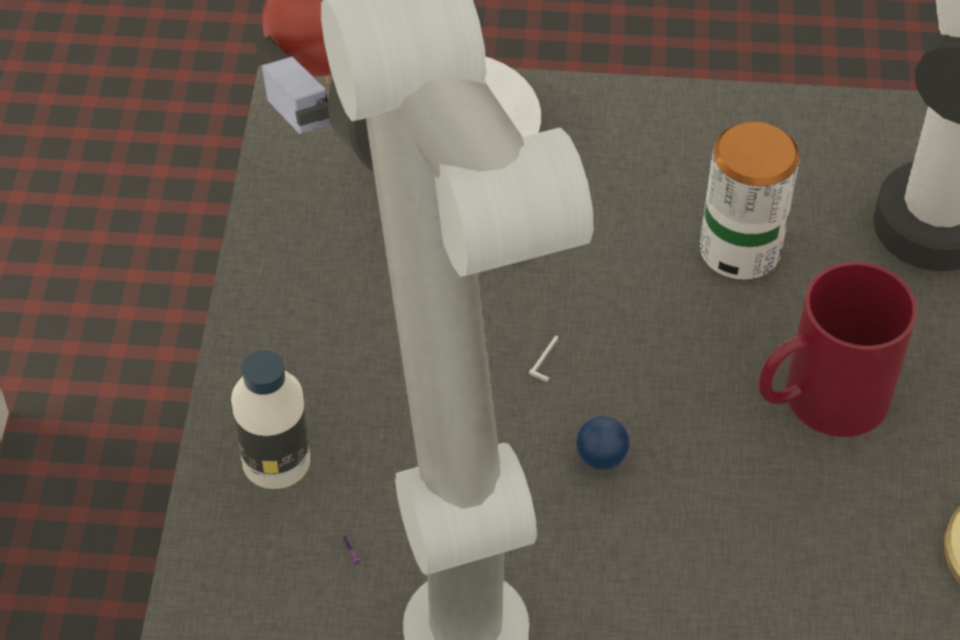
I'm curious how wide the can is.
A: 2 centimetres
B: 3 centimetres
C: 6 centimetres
C: 6 centimetres
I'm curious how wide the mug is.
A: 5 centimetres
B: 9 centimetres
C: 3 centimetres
B: 9 centimetres
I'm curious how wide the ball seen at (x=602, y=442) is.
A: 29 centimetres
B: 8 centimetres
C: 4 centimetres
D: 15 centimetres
C: 4 centimetres
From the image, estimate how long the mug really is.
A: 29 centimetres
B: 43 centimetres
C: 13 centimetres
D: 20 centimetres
C: 13 centimetres
